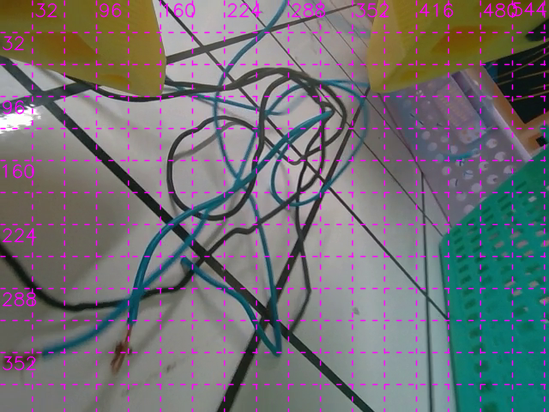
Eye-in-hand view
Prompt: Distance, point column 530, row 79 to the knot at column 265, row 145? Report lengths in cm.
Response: Approximately 78.6 cm

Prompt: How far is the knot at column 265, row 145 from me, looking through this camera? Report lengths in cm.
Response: Approximately 17.5 cm

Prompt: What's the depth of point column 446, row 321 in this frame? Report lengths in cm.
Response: Approximately 21.6 cm

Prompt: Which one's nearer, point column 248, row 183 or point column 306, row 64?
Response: Point column 248, row 183

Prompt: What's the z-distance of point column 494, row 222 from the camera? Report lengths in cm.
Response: Approximately 22.9 cm

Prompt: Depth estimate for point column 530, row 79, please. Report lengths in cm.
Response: Approximately 70.0 cm

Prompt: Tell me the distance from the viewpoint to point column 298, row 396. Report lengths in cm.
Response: Approximately 11.1 cm

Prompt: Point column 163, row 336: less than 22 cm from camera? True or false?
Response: True

